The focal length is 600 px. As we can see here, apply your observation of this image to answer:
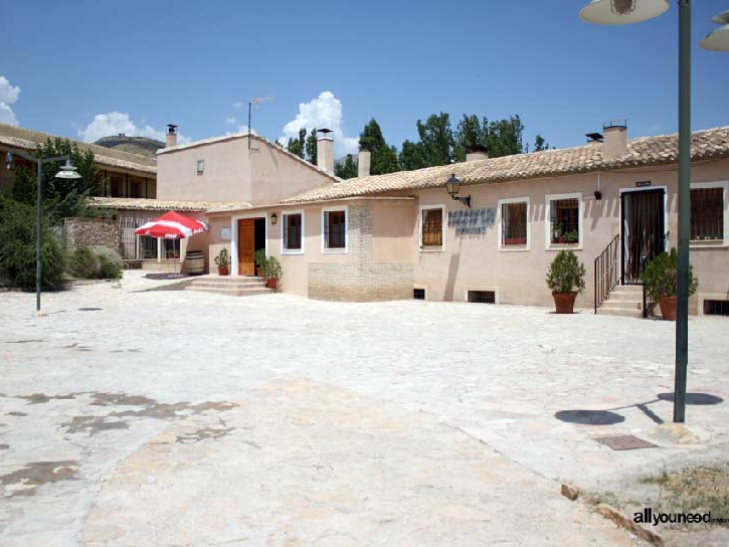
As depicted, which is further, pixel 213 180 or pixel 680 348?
pixel 213 180

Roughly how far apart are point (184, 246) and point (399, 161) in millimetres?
18255

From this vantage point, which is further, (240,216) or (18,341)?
(240,216)

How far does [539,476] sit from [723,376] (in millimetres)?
4455

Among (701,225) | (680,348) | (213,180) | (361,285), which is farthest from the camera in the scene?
(213,180)

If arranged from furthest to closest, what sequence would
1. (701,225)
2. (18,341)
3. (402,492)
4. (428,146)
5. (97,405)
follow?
(428,146), (701,225), (18,341), (97,405), (402,492)

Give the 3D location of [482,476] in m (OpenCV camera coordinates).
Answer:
(0.79, 1.36, 4.05)

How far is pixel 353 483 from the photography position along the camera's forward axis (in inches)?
153

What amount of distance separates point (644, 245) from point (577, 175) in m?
2.52

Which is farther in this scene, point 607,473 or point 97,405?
point 97,405

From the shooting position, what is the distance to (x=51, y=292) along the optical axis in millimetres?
19999

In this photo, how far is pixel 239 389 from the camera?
262 inches

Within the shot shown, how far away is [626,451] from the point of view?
451cm

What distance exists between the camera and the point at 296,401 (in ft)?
20.0

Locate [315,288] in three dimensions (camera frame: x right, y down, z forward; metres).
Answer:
(-1.66, 0.49, 20.22)

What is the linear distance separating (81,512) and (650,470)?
3606 millimetres

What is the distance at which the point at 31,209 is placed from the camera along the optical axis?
2080cm

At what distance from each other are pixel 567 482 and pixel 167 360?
619 centimetres

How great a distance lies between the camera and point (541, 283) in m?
17.0

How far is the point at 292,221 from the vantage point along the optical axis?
2216 centimetres

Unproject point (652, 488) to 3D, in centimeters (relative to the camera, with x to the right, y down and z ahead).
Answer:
(176, 131, 372)

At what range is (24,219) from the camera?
1978 centimetres

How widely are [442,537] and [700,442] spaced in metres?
2.65
